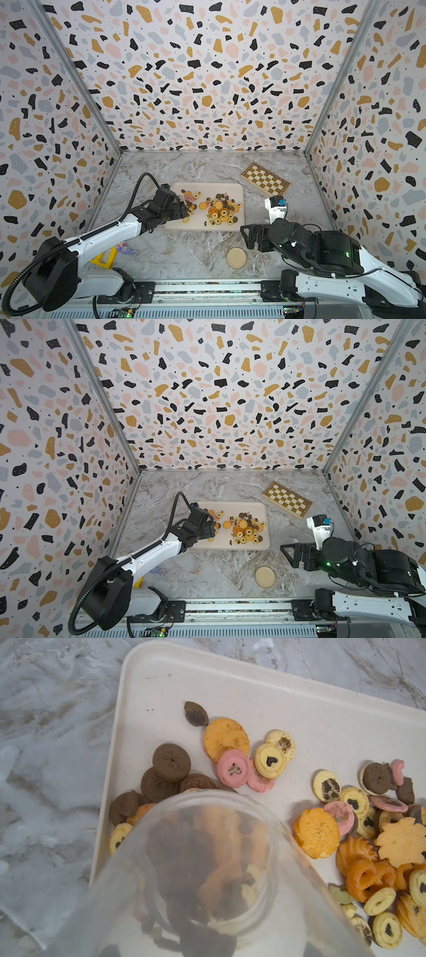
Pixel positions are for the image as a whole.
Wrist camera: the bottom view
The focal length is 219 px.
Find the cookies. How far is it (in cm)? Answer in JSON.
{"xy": [394, 850], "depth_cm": 19.7}
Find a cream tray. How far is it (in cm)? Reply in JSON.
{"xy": [276, 698], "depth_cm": 21.5}
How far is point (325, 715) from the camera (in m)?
0.226
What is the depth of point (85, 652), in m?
0.182
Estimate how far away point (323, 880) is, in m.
0.198
